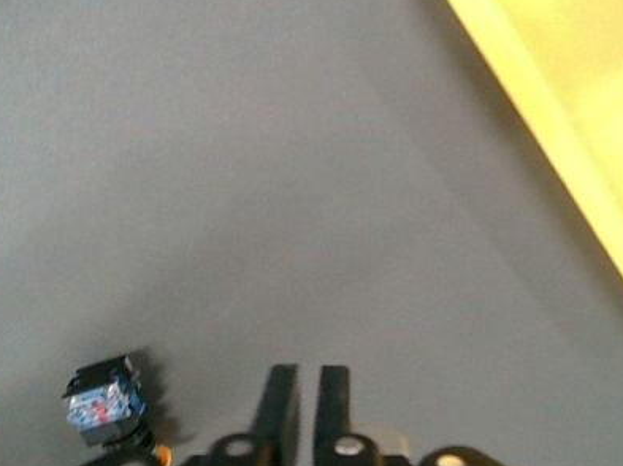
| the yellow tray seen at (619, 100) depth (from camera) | 34 cm |
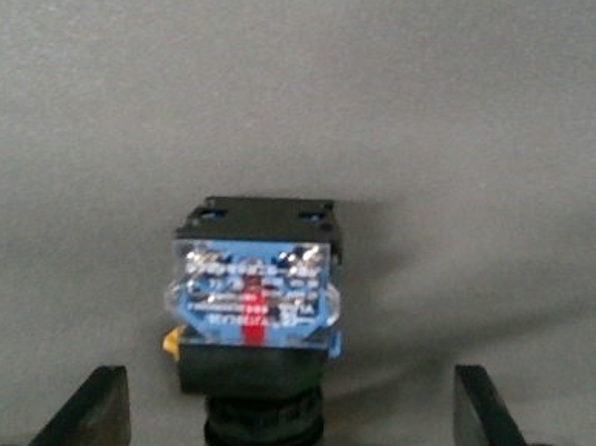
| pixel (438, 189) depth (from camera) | 14 cm |
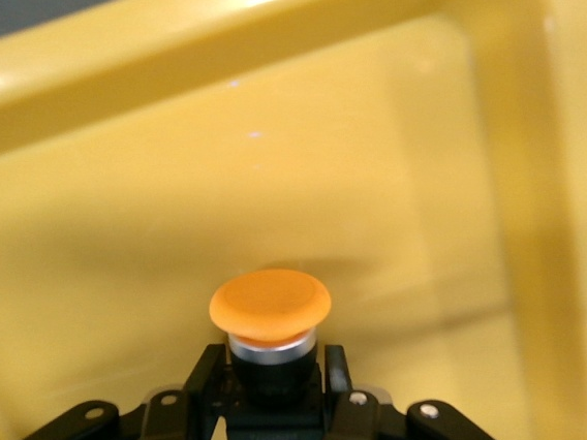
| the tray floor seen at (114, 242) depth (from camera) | 14 cm |
